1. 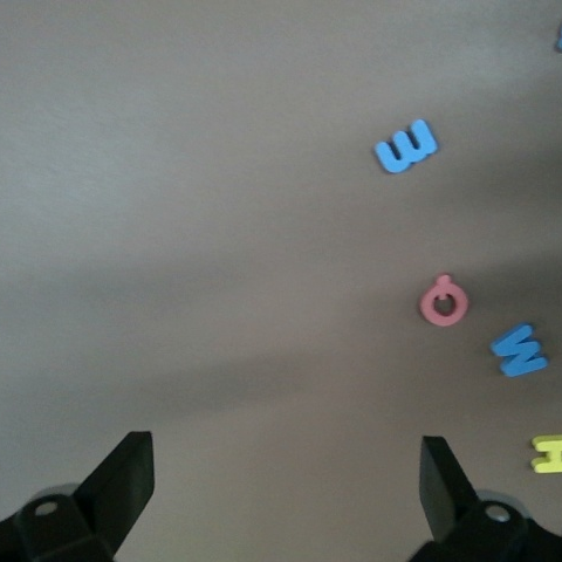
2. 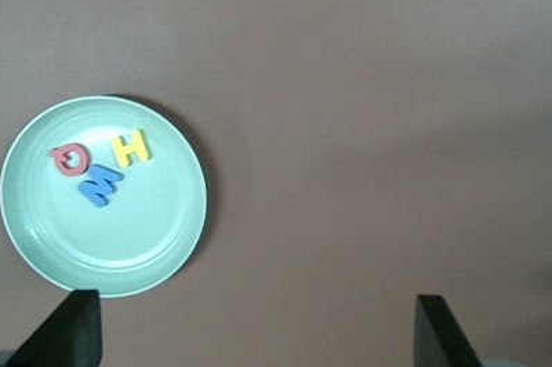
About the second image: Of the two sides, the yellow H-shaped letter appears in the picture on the left.
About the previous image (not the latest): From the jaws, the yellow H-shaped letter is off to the right as seen in the photo.
